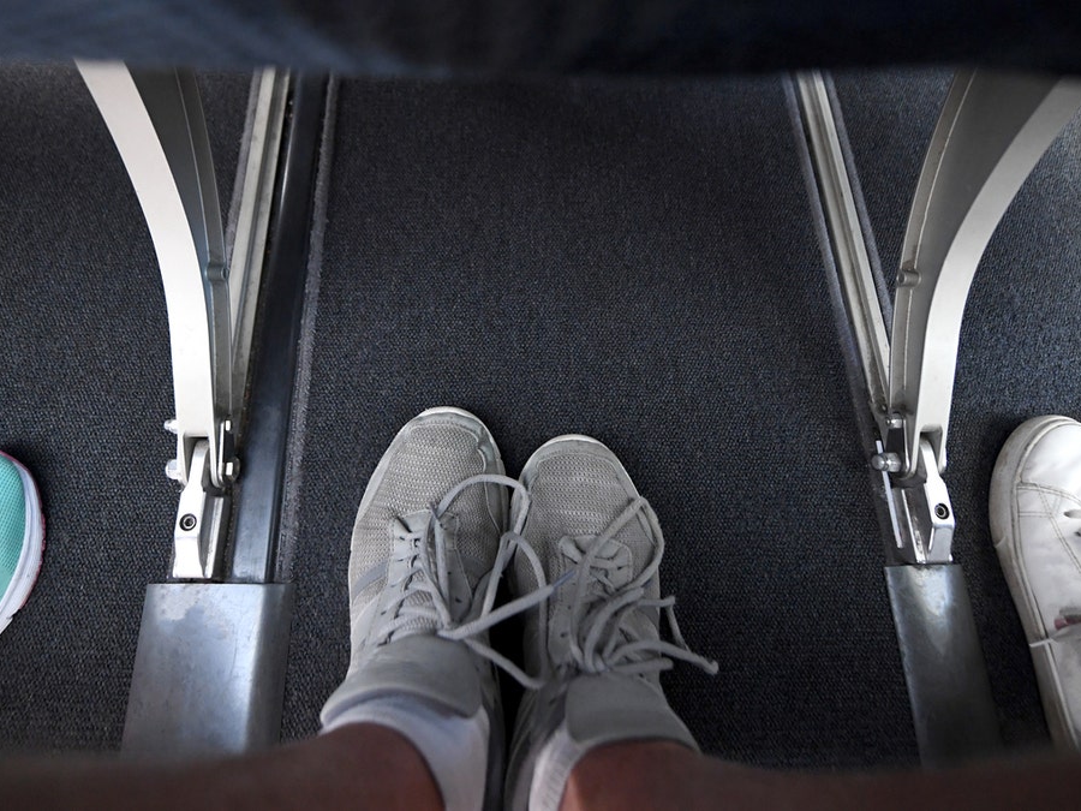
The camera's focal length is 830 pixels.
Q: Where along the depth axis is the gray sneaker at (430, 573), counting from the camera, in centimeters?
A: roughly 47.5cm
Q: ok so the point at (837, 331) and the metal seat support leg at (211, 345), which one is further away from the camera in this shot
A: the point at (837, 331)
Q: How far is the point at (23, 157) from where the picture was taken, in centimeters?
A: roughly 61.1cm
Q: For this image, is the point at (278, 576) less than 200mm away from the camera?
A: no
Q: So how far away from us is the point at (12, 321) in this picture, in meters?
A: roughly 0.568m
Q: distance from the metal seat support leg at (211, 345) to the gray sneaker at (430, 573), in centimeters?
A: roughly 17.9cm
